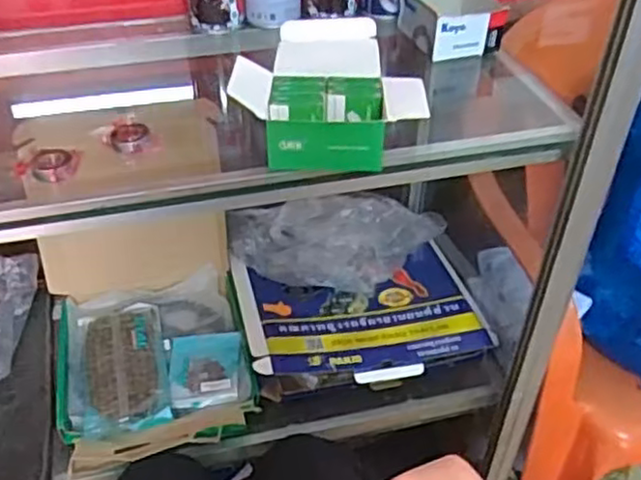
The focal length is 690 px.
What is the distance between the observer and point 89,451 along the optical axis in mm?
729

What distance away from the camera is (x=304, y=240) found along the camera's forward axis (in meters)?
0.910

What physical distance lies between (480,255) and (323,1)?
18.76 inches

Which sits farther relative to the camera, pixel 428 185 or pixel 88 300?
pixel 428 185

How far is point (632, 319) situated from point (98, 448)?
2.113 feet

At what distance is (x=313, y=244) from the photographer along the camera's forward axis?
0.897m

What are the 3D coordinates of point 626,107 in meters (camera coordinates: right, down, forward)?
(0.246, -0.106, 0.563)

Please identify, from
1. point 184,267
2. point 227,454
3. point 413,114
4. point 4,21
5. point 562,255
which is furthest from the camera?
point 4,21

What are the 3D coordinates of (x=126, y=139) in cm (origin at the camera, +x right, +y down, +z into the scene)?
(-16.5, -8.5, 58.5)

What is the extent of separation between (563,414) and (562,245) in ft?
0.937

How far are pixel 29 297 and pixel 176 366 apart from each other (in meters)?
0.205

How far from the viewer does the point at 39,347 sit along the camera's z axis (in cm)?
86.4

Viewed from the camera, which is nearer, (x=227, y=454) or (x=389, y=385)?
(x=227, y=454)

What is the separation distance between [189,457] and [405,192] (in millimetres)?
499

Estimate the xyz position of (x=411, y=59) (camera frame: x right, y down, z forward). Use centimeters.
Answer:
(10.1, -20.2, 78.0)

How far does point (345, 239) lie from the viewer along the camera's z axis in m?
0.907

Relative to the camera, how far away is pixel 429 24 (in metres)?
0.717

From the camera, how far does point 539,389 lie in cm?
79.9

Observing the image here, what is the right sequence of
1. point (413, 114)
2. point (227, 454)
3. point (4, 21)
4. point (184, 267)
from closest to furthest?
1. point (413, 114)
2. point (227, 454)
3. point (184, 267)
4. point (4, 21)

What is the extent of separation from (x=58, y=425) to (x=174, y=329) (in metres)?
0.190

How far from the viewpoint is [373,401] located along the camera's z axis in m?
0.836

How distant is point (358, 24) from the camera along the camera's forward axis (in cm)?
65.5

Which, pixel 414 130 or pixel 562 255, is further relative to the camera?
pixel 414 130
